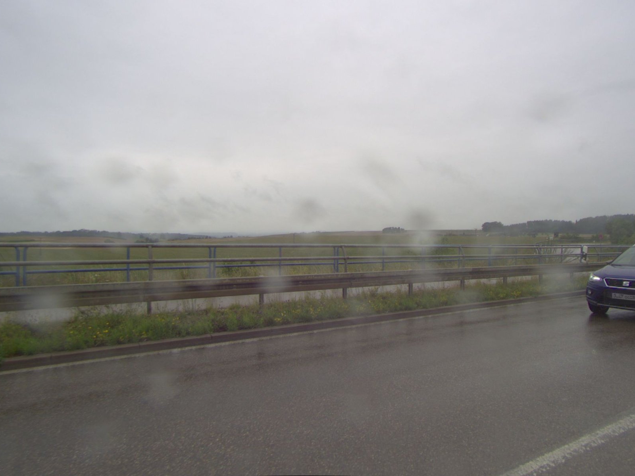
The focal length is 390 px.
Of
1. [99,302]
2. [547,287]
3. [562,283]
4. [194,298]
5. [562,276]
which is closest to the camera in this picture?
[99,302]

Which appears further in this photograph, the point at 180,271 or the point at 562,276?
the point at 562,276

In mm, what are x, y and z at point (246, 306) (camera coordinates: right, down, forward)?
(-1333, 1224, 7271)

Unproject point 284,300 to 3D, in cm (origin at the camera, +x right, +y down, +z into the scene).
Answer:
(-65, 119, 778)

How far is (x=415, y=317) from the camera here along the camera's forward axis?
8202 millimetres

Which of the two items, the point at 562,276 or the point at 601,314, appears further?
the point at 562,276

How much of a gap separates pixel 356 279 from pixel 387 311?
883mm

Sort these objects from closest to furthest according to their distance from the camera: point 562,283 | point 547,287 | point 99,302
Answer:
point 99,302 → point 547,287 → point 562,283

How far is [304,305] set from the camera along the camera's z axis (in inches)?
299

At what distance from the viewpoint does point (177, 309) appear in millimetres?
6990

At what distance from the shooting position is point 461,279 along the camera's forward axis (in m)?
10.9

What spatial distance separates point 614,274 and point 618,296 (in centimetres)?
46

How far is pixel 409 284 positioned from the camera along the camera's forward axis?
31.7 feet

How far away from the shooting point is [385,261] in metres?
14.9

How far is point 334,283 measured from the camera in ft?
25.8

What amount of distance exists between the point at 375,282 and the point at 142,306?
4640 mm

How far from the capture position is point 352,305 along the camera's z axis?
7.73 metres

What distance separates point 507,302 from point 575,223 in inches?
248

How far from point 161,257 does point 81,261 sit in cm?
115

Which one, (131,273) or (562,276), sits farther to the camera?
(562,276)

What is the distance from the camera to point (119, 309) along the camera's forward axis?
5.91 m

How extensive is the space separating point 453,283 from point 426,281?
965 mm

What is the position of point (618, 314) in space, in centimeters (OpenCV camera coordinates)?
(630, 154, 833)
